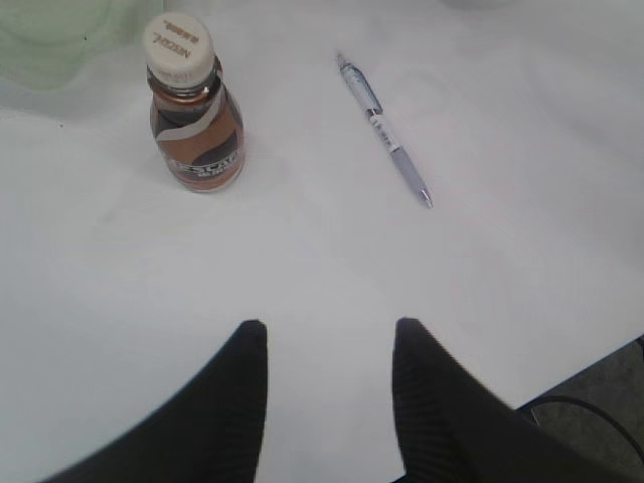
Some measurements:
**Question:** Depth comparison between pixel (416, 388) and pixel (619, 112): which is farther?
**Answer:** Pixel (619, 112)

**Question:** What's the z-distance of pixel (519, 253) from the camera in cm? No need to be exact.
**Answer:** 41 cm

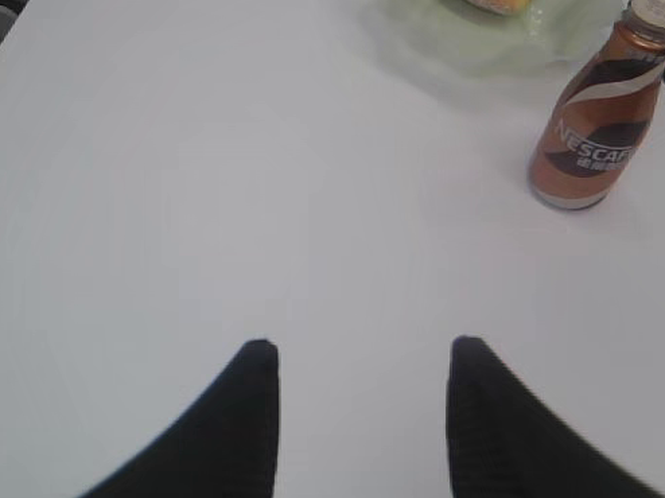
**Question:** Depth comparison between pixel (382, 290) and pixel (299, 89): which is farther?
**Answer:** Pixel (299, 89)

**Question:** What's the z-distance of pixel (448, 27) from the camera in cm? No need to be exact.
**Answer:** 57 cm

